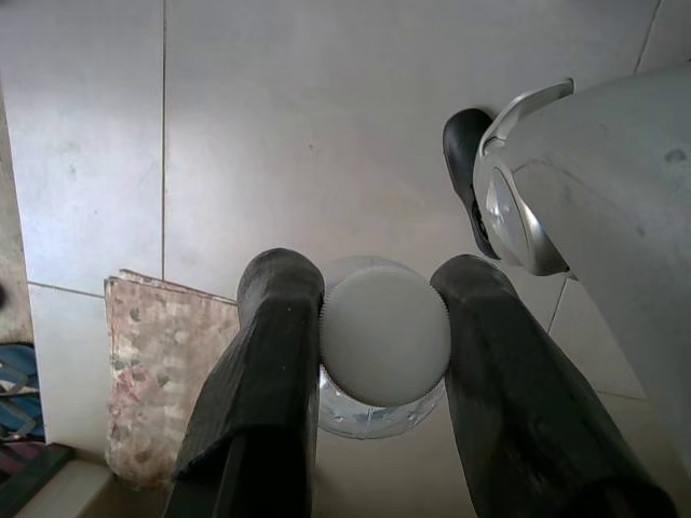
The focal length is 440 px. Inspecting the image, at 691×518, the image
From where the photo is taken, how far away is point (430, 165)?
0.570 metres

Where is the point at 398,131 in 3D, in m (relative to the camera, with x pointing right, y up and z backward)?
(0.059, 0.159, -0.560)

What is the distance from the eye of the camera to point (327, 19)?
0.528 meters

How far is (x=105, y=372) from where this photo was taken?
0.754 metres

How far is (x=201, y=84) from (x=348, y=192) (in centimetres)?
23.8

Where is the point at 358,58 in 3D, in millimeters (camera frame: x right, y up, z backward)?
(7, 242, -538)

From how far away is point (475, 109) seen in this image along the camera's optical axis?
0.539 metres

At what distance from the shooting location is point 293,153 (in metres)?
0.586

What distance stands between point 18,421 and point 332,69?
0.911 metres

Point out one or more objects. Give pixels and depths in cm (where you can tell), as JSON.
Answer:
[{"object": "clear plastic bottle", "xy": [380, 401]}, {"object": "worn patterned mat", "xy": [163, 378], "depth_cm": 73.4}, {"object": "tiled floor", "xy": [323, 139], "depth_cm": 57.5}, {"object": "pale ribbed cap", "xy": [384, 335], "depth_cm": 8.3}]

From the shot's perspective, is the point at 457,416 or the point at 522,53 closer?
the point at 457,416

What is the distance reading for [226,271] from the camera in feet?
2.173

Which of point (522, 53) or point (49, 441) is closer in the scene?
point (522, 53)

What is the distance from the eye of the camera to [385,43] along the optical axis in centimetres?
52.9

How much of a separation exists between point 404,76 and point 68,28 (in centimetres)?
44.2

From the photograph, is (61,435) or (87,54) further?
(61,435)

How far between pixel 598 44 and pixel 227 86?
1.478 feet

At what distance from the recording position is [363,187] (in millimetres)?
589
